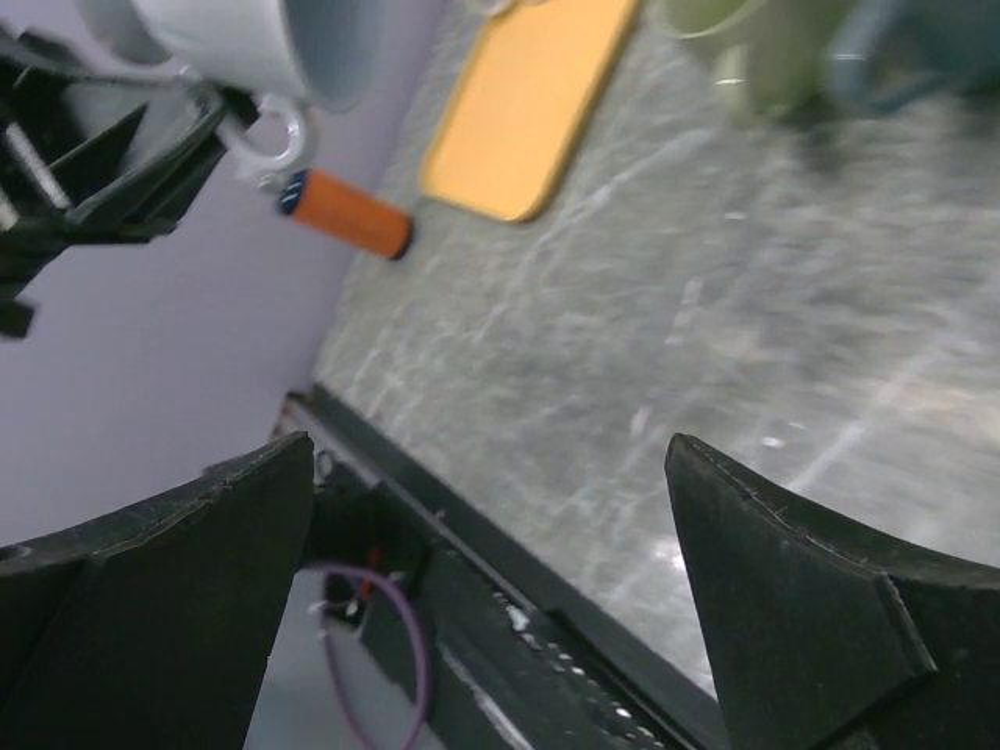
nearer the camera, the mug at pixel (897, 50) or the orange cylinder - the mug
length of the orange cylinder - 13.3 centimeters
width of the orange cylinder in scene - 5.1 centimeters
